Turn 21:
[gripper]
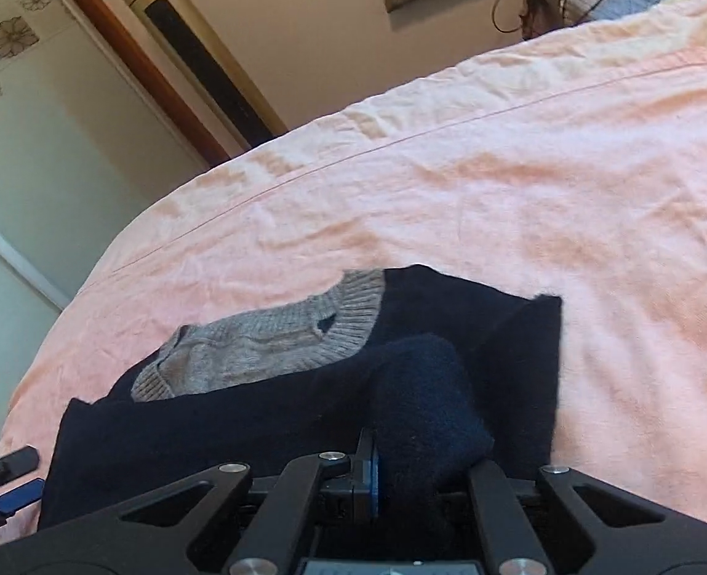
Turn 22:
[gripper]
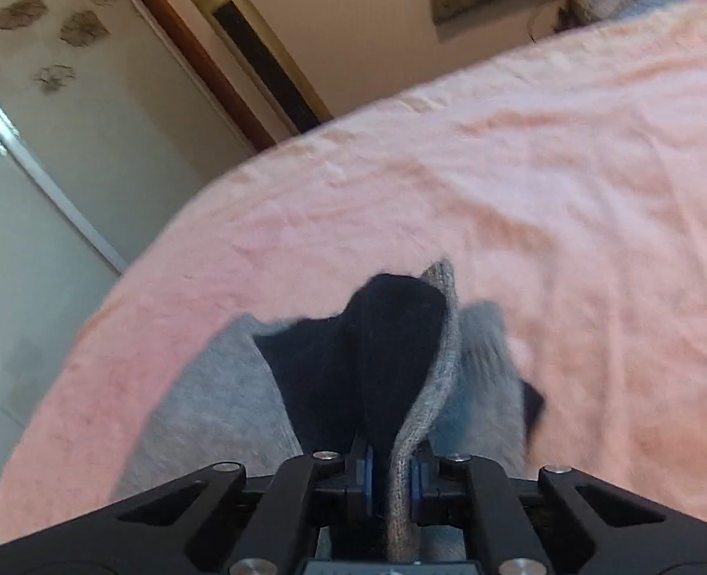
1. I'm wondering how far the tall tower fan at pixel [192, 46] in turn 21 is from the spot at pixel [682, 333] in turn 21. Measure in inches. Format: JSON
{"answer_in": 47}
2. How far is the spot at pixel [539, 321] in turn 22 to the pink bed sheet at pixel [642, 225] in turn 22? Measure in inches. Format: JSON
{"answer_in": 3}
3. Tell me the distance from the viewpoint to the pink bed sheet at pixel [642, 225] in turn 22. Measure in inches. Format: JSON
{"answer_in": 7}
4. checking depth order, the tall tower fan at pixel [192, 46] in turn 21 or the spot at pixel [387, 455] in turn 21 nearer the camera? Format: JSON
{"answer": "spot at pixel [387, 455] in turn 21"}
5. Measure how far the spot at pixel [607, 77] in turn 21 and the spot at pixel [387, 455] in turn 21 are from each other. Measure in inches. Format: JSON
{"answer_in": 12}
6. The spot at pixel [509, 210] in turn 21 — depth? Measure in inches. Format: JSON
{"answer_in": 9}
